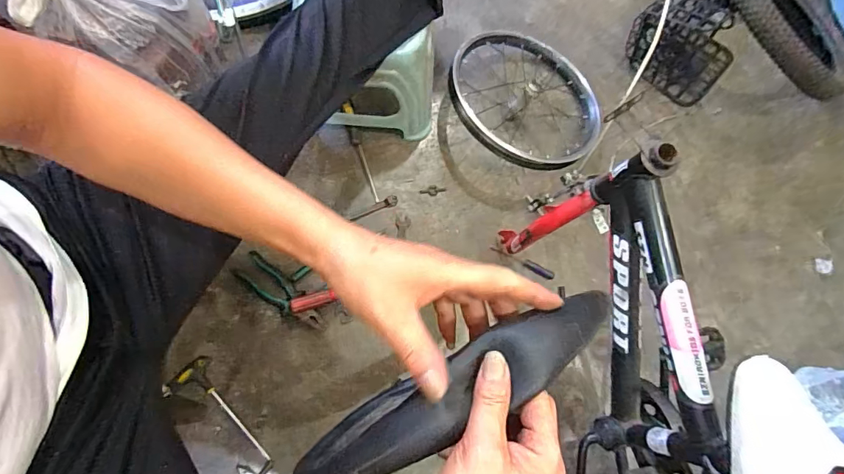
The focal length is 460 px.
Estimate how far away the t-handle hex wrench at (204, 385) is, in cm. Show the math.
Opposite edges: (194, 358), (263, 468)
Real size across the line of sight ≈ 21.8 cm
Size in pixels = √((263 - 194)² + (468 - 358)²) = 130 px
Depth = focal length × real size / size in pixels = 460 × 21.8 / 130 = 77.1 cm
